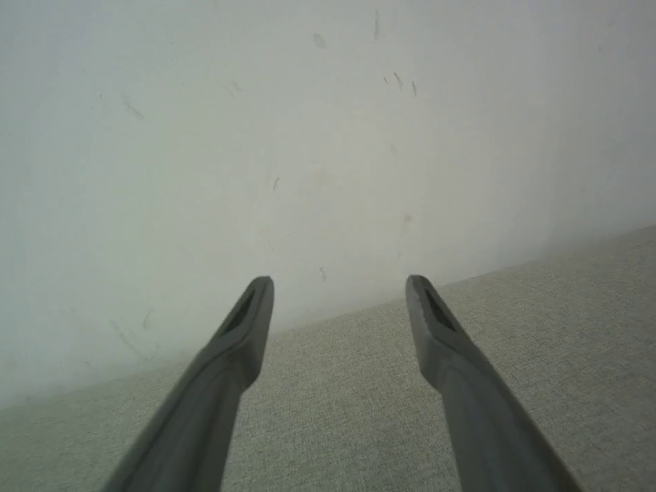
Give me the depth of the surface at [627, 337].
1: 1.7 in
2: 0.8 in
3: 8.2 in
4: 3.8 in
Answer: 3: 8.2 in
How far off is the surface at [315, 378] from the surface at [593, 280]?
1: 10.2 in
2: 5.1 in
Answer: 1: 10.2 in
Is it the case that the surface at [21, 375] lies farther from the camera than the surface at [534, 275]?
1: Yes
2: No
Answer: 1: Yes
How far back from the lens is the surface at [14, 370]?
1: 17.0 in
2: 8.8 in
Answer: 1: 17.0 in
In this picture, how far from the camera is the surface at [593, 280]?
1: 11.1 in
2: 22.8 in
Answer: 1: 11.1 in
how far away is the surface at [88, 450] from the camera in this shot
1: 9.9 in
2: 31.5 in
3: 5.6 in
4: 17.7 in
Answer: 1: 9.9 in
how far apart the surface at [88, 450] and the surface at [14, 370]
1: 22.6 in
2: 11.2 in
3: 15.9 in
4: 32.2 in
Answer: 2: 11.2 in
